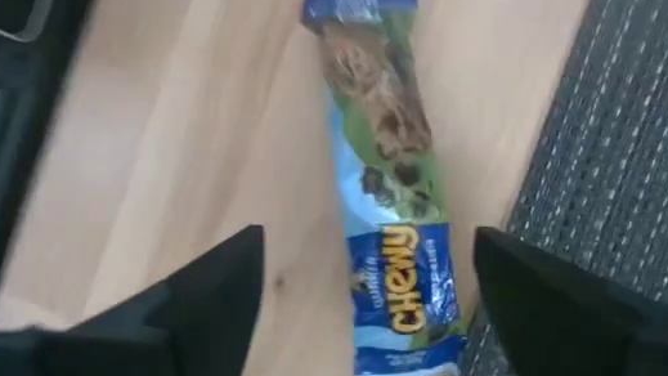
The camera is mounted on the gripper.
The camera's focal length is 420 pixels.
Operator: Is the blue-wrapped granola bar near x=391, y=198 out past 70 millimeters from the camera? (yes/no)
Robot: Yes.
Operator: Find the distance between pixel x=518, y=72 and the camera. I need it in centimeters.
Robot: 14.3 centimeters.
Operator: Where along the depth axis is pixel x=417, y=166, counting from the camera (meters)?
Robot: 0.130 meters.
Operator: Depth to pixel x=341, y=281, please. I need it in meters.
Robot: 0.151 meters.
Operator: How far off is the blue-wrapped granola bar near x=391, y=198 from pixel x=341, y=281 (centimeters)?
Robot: 4.0 centimeters.
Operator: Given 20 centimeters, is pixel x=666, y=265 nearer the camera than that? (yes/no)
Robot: Yes.
